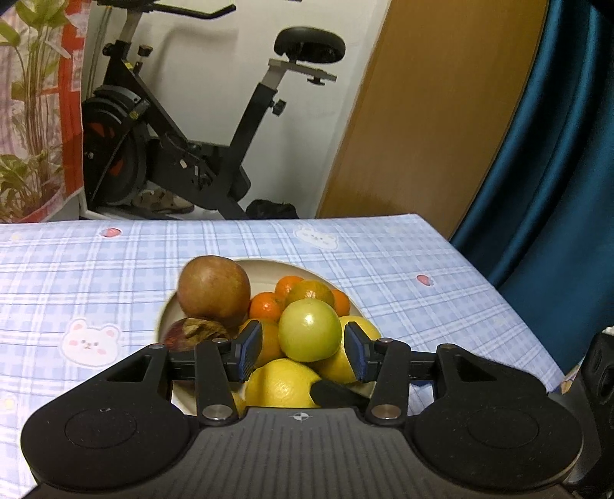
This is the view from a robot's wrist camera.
real distance the green apple seen at 310,330 to the spot at pixel 103,228: 29.9 cm
deeper object, the spot at pixel 198,76 vs the wooden panel seen at 422,115: The spot at pixel 198,76
the red-brown apple depth: 20.6 cm
3D dist the spot at pixel 66,315 to the spot at pixel 462,123: 65.5 cm
cream bowl pixel: 268,267
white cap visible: False
